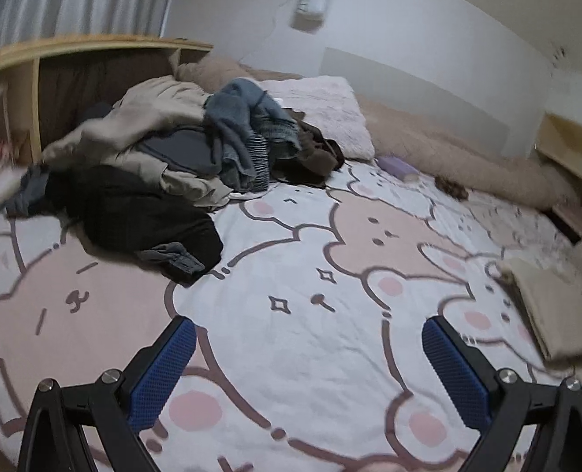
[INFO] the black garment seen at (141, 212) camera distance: 0.32 meters
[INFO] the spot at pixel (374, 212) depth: 0.60 meters
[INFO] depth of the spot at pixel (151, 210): 0.33 meters
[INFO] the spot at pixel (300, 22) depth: 0.98 meters
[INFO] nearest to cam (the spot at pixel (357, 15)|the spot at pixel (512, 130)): The spot at pixel (357, 15)
